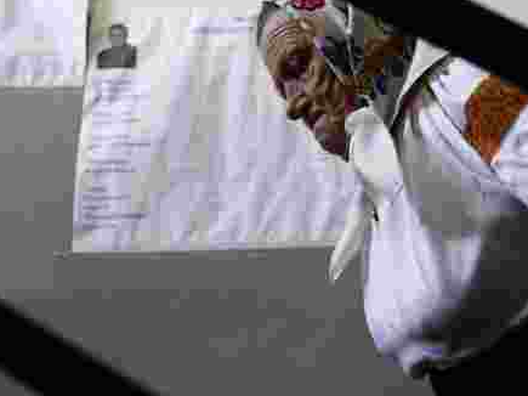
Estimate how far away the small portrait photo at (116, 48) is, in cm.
190.1
